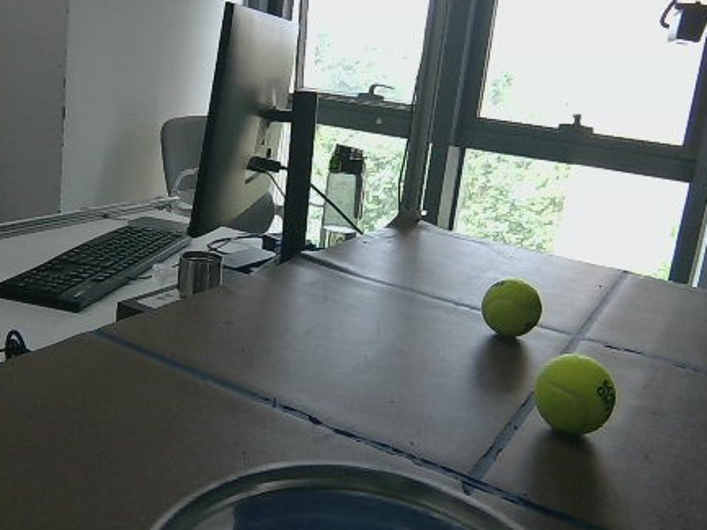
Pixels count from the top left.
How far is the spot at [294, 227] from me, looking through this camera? 124.8 cm.
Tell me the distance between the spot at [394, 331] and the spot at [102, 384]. 34.6 cm.
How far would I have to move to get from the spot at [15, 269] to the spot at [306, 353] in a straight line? 65.6 cm.
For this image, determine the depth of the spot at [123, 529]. 46.9 cm.
